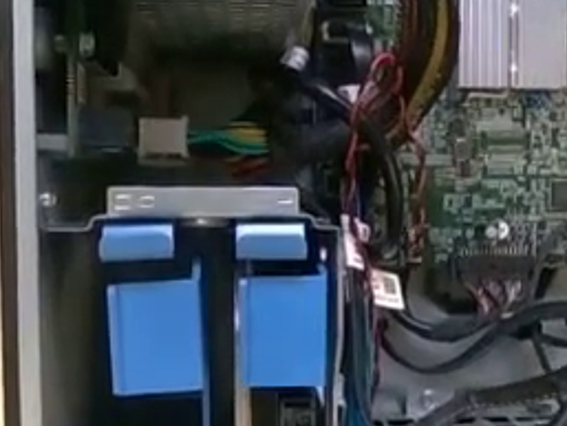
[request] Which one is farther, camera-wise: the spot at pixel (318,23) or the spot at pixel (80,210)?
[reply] The farther one is the spot at pixel (318,23).
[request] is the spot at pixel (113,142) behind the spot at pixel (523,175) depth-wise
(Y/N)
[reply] N.
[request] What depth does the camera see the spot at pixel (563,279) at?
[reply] 14.2 inches or so.
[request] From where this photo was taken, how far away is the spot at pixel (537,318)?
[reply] Close to 13.6 inches.
